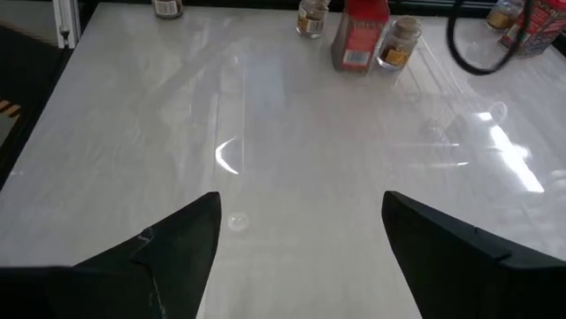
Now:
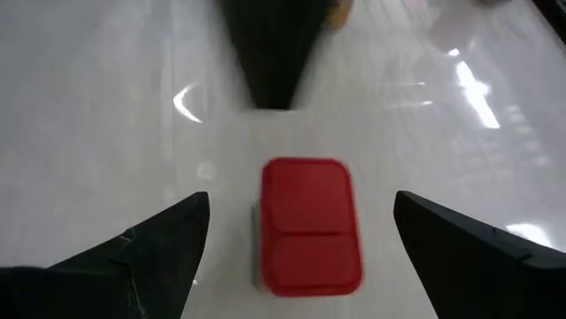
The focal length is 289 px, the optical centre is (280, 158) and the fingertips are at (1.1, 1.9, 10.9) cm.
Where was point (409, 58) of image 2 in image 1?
[440, 122]
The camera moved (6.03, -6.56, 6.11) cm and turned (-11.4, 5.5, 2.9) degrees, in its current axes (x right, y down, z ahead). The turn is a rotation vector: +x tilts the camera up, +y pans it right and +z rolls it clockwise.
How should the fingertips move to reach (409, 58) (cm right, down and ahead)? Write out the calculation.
Same point in image 1: (440, 122)
Lens distortion: small
Without the rotation = (440, 122) rotated by (11.4, -5.5, -2.9) degrees = (409, 57)
Parallax in y = 57 − 58 = -1 px, too small to triangulate
Depth ≈ 30.8 cm
Right of the camera = (x − centre x) × depth ÷ focal length = (409 − 280) × 30.8 ÷ 289 = 13.7 cm
Down from the camera = (y − centre y) × depth ÷ focal length = (58 − 158) × 30.8 ÷ 289 = -10.7 cm
From the fingertips = (right, down, depth) − fingertips = (13.7, -10.7, 30.8) − (1.1, 1.9, 10.9) = (12.6, -12.6, 19.9) cm
Between the fingers? no
